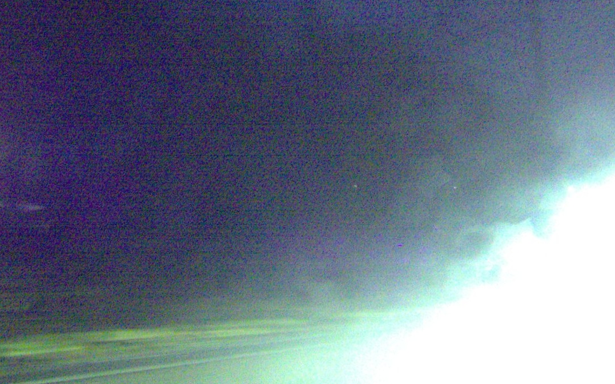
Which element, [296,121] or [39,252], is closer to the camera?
[39,252]

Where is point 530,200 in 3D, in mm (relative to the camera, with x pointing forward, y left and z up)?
(23598, -8682, -375)

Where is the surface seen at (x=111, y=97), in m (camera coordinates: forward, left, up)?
(13.76, 4.94, 2.30)

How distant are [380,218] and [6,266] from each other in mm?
11337

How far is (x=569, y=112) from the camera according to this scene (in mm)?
35707

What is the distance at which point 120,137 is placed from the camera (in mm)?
12267

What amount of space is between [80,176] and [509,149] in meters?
18.9

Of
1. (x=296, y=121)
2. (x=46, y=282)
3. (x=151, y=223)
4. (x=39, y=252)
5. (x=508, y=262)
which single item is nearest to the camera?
(x=46, y=282)

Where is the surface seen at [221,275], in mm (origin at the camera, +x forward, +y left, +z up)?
(11562, 1811, -1687)

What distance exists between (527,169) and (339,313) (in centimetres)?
1717

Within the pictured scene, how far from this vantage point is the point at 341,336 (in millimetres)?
7908

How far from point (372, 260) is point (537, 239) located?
30.2ft

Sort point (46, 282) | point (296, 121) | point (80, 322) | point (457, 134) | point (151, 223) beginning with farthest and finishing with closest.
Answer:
point (457, 134) > point (296, 121) > point (151, 223) > point (46, 282) > point (80, 322)

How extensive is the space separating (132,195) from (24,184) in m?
2.48

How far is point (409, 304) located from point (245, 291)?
360cm

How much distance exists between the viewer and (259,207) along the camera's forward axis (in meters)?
15.3

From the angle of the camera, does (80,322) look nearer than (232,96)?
Yes

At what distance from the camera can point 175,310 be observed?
912cm

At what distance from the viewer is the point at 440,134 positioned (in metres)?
19.4

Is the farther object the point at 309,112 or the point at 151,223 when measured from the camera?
the point at 309,112

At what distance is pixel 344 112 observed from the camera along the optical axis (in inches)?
622

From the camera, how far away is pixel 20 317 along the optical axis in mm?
8145

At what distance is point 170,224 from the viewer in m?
12.5
